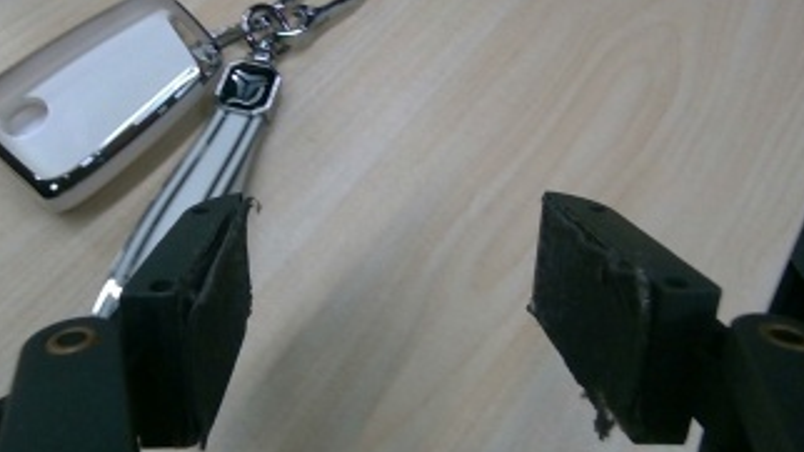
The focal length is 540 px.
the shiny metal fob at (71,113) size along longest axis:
6.5 centimetres
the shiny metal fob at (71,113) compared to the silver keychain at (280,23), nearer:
the shiny metal fob
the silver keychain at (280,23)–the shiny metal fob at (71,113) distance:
6.8 centimetres
